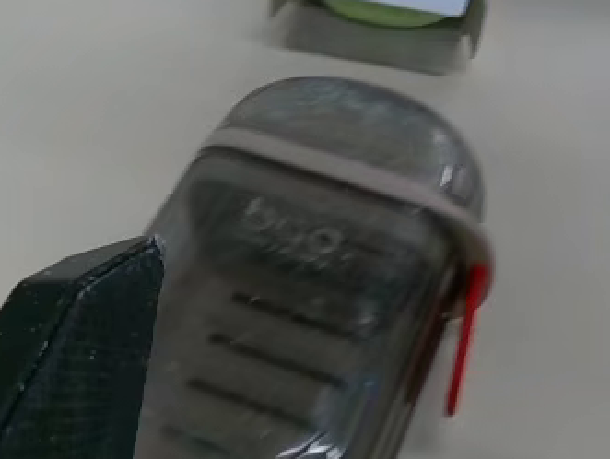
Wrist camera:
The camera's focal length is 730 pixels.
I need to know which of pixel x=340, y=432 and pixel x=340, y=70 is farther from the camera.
pixel x=340, y=70

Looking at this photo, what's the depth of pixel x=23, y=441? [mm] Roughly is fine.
63

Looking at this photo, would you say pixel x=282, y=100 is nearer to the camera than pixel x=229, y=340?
no

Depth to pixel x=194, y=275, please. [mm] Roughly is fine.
147

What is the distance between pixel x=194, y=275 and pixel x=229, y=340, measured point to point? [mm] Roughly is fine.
17

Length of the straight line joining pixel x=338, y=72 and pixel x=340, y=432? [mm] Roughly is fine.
139

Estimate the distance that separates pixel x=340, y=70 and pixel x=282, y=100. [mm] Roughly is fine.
75

